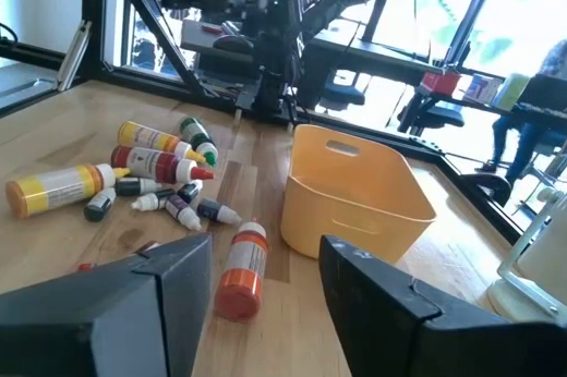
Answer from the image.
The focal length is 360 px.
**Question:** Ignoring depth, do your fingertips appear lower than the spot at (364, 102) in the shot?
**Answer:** yes

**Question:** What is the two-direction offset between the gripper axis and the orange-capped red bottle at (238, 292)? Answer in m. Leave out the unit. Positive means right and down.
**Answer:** -0.009, 0.105

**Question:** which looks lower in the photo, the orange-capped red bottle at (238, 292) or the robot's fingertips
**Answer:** the orange-capped red bottle at (238, 292)

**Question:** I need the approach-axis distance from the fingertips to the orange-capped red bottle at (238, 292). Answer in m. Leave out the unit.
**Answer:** 0.119

